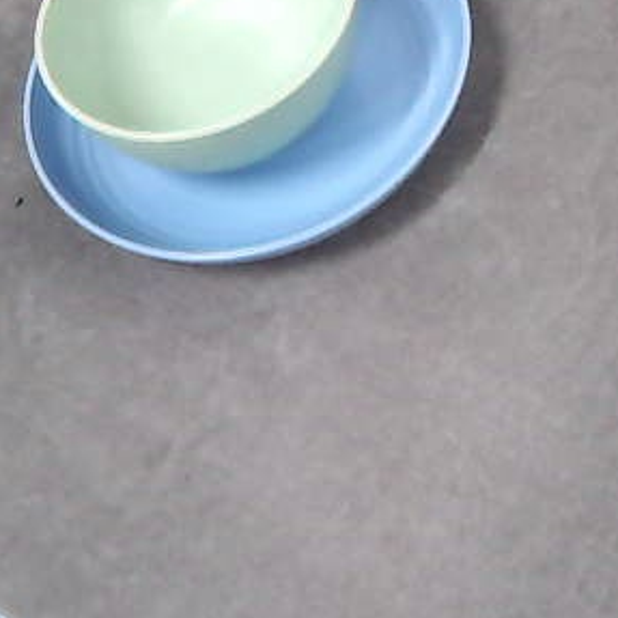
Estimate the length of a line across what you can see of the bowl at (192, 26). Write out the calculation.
Real size: about 13.2 cm
Edges: (35, 35), (347, 35)
Size in pixels = 347 - 35 = 312 px
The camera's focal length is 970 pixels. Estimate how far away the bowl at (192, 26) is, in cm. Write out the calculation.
Depth = focal length * real size / size in pixels = 970 * 13.2 / 312 = 41.0 cm
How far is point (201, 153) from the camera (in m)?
0.383
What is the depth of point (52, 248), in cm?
43.6
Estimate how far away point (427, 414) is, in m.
0.366
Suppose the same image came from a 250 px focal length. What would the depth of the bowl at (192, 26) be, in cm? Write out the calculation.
Depth = focal length * real size / size in pixels = 250 * 13.2 / 312 = 10.6 cm
